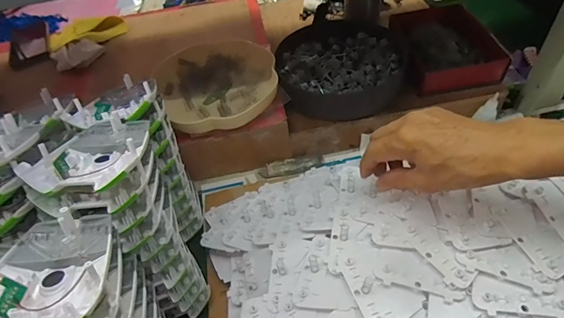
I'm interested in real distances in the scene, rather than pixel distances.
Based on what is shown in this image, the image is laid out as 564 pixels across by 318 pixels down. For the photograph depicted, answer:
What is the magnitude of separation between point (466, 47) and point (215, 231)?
0.502 metres

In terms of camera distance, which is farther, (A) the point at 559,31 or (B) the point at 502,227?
(A) the point at 559,31

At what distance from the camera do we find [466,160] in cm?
31.2

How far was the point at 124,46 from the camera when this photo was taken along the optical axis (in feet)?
2.383

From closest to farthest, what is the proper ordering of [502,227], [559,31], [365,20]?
[502,227]
[559,31]
[365,20]

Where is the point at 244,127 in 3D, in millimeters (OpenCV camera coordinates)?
(-55, -47, 545)

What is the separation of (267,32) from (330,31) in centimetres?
14.5

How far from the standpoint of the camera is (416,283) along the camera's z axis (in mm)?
361

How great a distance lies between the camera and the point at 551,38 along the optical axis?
1.711ft

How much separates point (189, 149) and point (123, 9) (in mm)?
730

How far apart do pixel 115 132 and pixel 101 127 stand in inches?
0.86

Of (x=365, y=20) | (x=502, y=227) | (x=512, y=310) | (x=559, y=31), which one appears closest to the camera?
(x=512, y=310)

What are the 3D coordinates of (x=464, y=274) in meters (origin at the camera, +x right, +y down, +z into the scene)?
(0.175, 0.111, 0.353)

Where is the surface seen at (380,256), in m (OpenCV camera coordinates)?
(0.102, 0.100, 0.381)

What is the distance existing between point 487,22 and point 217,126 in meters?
0.764

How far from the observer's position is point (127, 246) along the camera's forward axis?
35.4 centimetres

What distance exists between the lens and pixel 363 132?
0.587 meters

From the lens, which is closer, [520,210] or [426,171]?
[426,171]

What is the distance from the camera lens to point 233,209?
0.520m

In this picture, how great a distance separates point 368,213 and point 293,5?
57.1 cm

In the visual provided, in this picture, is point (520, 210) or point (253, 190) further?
point (253, 190)

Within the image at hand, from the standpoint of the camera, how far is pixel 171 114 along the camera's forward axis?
1.831 feet

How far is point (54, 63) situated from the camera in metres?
0.718
